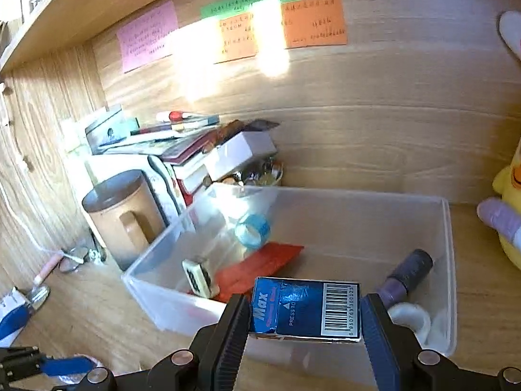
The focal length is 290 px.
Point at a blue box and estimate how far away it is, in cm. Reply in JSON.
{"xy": [288, 307], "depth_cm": 11.7}
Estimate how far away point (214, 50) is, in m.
0.341
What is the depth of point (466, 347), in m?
0.202
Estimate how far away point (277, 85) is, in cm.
35.1
